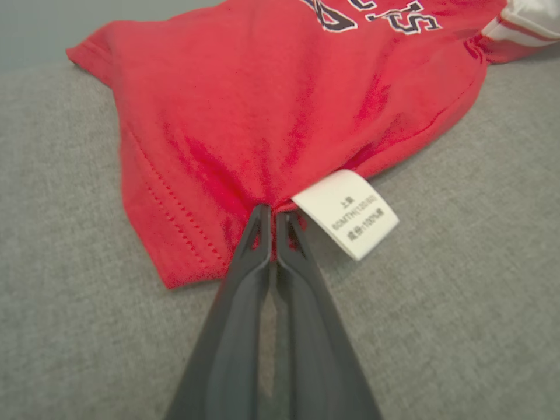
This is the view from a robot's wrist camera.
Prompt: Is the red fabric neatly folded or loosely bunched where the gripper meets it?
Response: Loosely bunched

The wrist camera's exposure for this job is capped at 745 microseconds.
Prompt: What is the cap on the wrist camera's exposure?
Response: The exposure is capped at 745 microseconds.

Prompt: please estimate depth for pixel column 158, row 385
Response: 73 millimetres

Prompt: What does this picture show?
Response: A dark two-fingered gripper is at the edge of a small red garment with a white tag, lying on a grey surface.

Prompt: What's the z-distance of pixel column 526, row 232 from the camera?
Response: 113 millimetres

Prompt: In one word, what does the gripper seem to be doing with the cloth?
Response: Grasping

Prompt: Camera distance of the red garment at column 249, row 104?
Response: 122 millimetres

